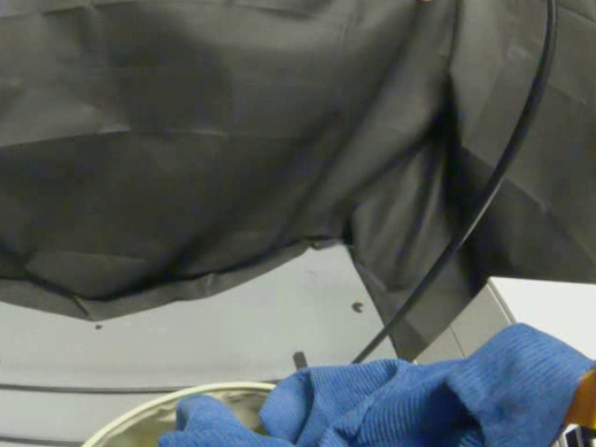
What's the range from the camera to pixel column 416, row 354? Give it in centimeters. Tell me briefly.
About 115.9 cm.
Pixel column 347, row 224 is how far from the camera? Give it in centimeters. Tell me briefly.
Pixel column 347, row 224 sits about 142.4 cm away.
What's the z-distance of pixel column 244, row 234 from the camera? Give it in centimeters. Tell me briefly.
I'd say 106.4 cm.
